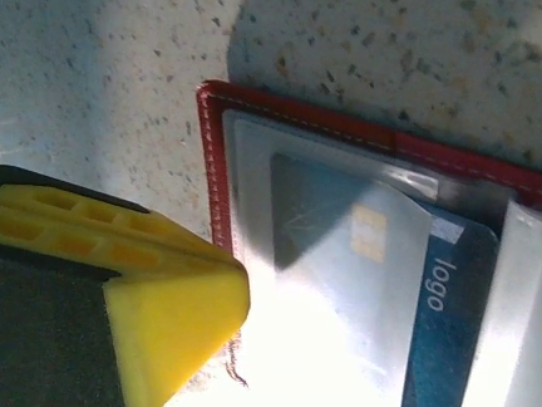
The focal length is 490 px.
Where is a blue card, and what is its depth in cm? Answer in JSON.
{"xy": [443, 327], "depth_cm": 9.6}
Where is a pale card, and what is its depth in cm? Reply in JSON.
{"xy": [328, 302], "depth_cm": 11.8}
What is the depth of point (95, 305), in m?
0.094
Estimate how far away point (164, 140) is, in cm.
15.6
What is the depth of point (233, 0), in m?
0.110
